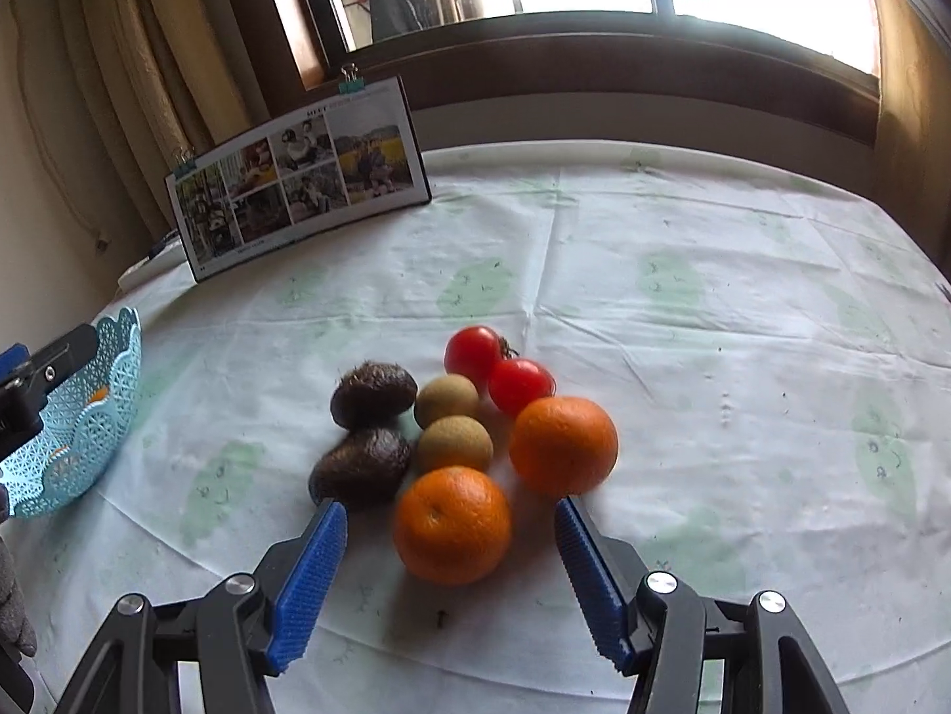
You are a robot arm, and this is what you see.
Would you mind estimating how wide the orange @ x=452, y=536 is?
About 0.036m across.
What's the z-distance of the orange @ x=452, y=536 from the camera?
Roughly 0.114m from the viewpoint.
